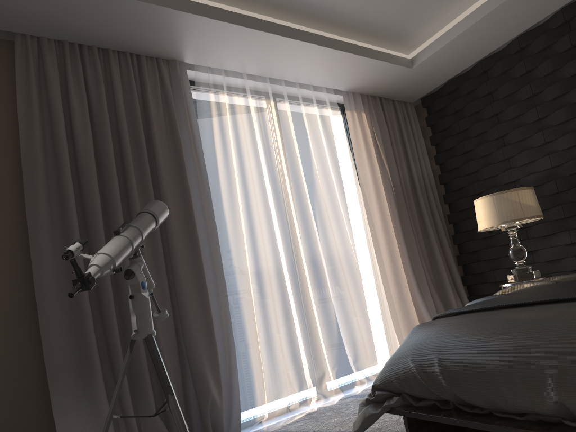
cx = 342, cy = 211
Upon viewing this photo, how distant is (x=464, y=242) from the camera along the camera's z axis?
4.65m

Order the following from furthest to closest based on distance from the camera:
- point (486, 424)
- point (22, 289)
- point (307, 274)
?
1. point (307, 274)
2. point (22, 289)
3. point (486, 424)

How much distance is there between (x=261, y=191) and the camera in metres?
3.60

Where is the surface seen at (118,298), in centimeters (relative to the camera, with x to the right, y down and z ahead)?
(-123, 48, 273)

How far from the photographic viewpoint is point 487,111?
14.1 ft

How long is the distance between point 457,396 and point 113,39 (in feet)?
9.00

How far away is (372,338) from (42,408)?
2298 millimetres

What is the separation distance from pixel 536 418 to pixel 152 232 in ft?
7.44

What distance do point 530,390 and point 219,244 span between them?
228 cm

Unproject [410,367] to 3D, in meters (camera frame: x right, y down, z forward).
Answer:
(0.27, 0.63, 2.00)

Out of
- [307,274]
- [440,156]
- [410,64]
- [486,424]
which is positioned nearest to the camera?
[486,424]

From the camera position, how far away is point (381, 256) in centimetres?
423

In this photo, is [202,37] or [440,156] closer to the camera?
[202,37]

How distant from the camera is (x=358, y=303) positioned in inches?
157

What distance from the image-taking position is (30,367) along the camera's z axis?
98.3 inches

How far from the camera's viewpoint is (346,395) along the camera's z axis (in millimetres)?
3658

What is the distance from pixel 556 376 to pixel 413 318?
9.08 feet

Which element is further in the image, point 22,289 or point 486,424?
point 22,289

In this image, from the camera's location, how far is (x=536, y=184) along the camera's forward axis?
393 cm

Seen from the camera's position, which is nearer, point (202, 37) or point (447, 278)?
point (202, 37)

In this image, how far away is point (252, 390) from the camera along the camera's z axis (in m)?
3.18

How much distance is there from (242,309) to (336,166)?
151 cm

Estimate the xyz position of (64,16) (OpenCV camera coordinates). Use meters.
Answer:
(-1.51, -1.06, 2.68)
